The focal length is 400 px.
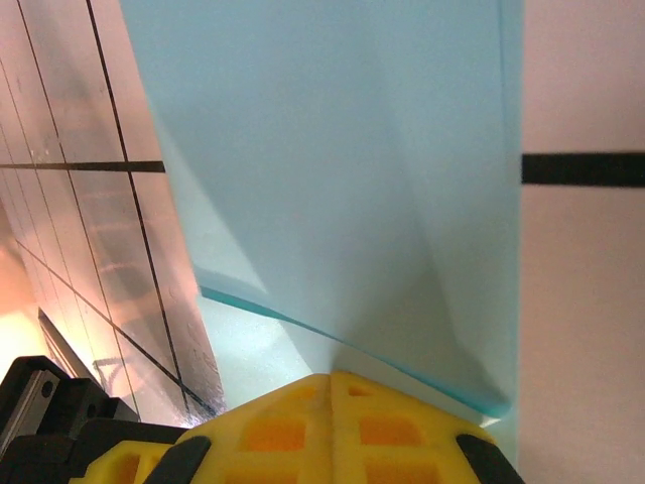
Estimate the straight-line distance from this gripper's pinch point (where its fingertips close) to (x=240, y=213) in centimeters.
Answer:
5.0

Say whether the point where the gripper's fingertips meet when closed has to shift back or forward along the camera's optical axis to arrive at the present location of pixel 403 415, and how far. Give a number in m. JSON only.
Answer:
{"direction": "back", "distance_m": 0.023}

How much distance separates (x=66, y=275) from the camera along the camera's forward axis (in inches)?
13.03

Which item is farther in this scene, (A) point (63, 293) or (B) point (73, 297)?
(A) point (63, 293)

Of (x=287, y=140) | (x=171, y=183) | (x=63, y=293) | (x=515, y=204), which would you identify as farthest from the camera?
(x=63, y=293)

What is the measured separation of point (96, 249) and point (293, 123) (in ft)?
0.64

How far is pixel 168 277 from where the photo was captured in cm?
15.6

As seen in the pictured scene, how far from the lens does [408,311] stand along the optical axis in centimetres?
7.1

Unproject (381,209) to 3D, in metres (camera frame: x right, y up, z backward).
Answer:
(0.010, 0.006, -0.069)

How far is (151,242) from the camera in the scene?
159 millimetres

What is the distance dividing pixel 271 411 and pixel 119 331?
0.688ft

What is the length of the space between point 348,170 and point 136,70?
9.1cm

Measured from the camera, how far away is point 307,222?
0.08 metres

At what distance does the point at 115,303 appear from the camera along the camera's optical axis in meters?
0.23

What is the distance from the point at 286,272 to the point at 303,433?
3.8 cm

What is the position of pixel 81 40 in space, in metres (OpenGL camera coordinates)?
(-0.093, 0.079, -0.152)

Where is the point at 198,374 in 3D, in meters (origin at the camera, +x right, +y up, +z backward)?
(-0.051, -0.053, -0.163)

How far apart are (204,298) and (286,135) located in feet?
0.24

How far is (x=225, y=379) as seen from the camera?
0.14m

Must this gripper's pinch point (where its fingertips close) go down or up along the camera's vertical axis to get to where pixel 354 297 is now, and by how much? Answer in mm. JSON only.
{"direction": "up", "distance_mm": 24}

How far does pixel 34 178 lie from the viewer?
307mm

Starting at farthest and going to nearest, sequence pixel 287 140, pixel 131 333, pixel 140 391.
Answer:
1. pixel 140 391
2. pixel 131 333
3. pixel 287 140

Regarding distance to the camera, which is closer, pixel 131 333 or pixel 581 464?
pixel 581 464

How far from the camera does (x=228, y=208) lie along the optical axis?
4.18 inches

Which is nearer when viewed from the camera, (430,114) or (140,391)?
(430,114)

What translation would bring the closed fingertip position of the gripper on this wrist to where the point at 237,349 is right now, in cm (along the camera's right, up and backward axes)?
(-2.9, 0.2, -3.3)

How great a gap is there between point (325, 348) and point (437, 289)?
0.120 ft
